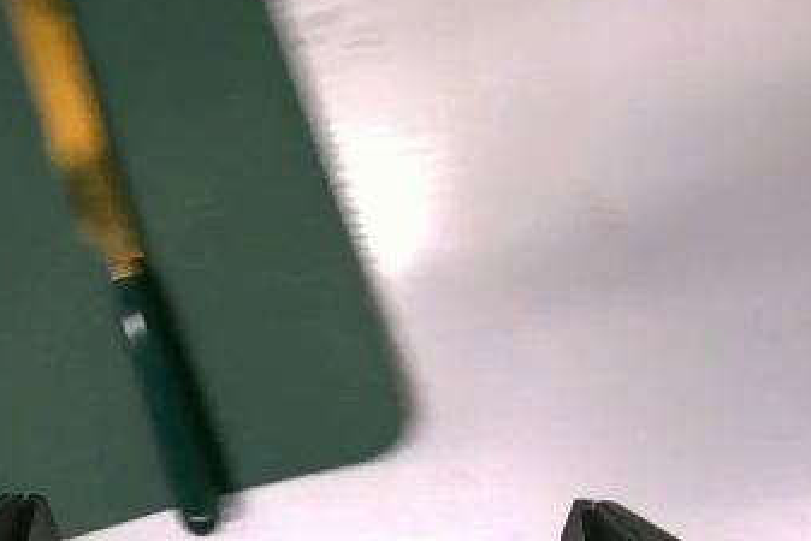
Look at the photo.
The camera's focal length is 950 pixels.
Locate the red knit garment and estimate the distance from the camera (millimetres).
I can't find the red knit garment in this picture.
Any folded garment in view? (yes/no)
no
